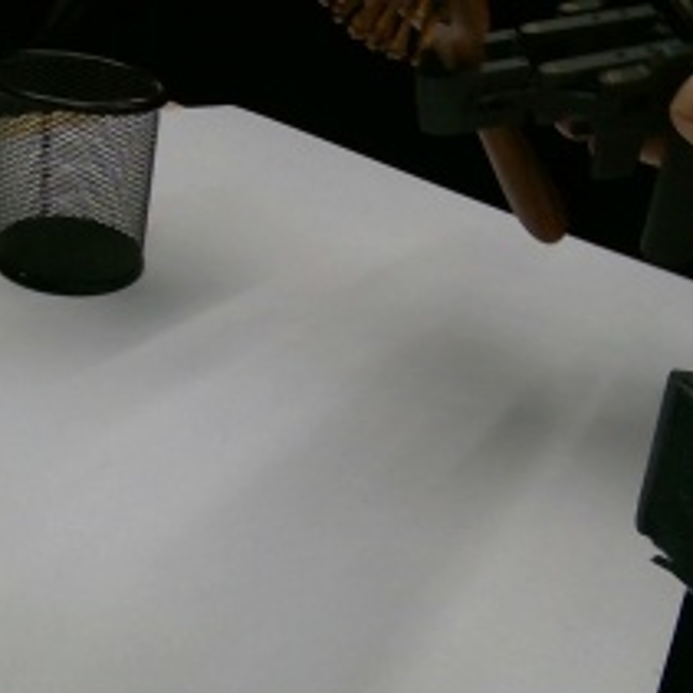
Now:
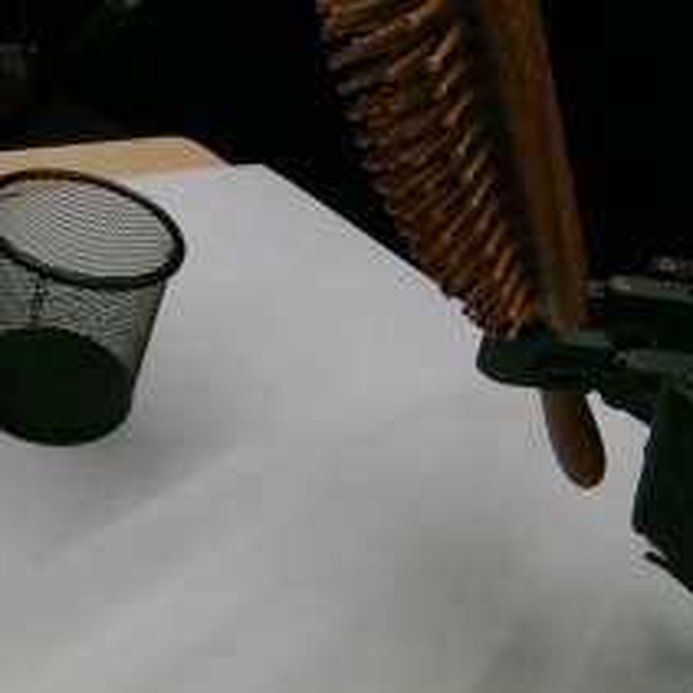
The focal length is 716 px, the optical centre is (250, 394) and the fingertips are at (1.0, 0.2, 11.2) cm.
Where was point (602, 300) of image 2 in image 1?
[516, 41]
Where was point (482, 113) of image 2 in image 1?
out of view
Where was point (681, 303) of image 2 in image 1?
[587, 27]
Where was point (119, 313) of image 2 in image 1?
[120, 174]
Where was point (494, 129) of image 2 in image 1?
out of view
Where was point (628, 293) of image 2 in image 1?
[539, 32]
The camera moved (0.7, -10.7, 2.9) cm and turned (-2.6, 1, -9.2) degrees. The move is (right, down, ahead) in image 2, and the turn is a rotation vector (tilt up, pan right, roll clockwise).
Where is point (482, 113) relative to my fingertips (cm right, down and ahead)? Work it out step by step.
Match in image 1: out of view, so can't triangulate
Estimated depth: about 16.6 cm
Right of the camera = (x - centre x) * depth / focal length = (482 - 250) * 16.6 / 716 = 5.4 cm
Down from the camera = (y - centre y) * depth / focal length = (113 - 394) * 16.6 / 716 = -6.5 cm
Offset = (right, down, depth) - fingertips = (5.4, -6.5, 16.6) - (1.0, 0.2, 11.2) = (4.4, -6.7, 5.4) cm
Between the fingers? no
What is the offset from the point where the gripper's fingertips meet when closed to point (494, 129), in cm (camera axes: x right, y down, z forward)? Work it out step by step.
Match in image 1: out of view, so can't triangulate
Estimated depth: about 16.7 cm
Right of the camera = (x - centre x) * depth / focal length = (494 - 250) * 16.7 / 716 = 5.7 cm
Down from the camera = (y - centre y) * depth / focal length = (129 - 394) * 16.7 / 716 = -6.2 cm
Offset = (right, down, depth) - fingertips = (5.7, -6.2, 16.7) - (1.0, 0.2, 11.2) = (4.7, -6.4, 5.5) cm
Between the fingers? no
